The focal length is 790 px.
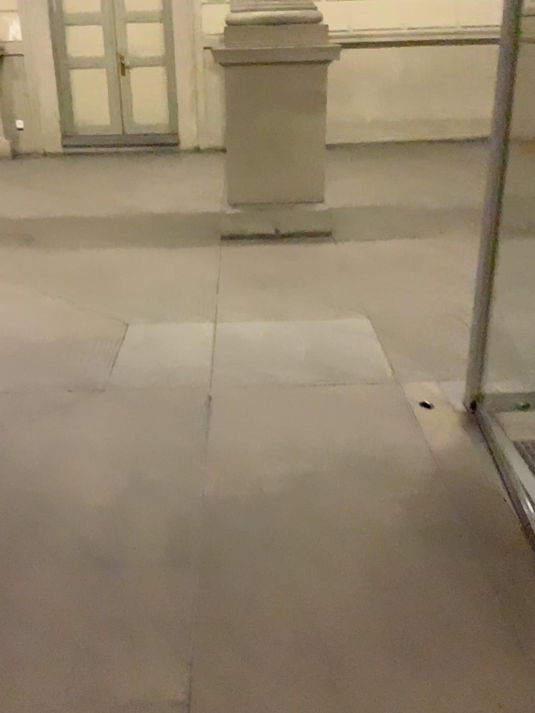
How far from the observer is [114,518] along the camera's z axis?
260 centimetres

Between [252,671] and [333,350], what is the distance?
2110 mm

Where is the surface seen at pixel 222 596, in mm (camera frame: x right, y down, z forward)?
(-128, 678, 2230)

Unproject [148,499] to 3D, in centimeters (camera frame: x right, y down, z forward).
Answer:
(-41, 49, 271)

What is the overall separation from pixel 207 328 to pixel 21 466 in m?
1.52

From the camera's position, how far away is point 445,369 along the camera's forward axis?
12.1 feet

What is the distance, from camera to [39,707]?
6.06ft

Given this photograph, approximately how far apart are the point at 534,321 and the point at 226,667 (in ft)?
9.56

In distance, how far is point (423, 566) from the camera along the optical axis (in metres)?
2.34

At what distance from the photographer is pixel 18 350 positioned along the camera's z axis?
397 centimetres

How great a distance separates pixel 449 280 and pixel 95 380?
238cm

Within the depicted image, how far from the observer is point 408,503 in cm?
266

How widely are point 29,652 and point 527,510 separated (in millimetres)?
1585

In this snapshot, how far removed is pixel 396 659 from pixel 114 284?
342 centimetres

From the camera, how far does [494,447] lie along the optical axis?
3.05m

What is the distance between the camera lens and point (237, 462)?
2.94 meters

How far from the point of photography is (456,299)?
464 centimetres

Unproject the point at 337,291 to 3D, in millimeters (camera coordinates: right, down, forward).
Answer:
(417, -387, 4737)
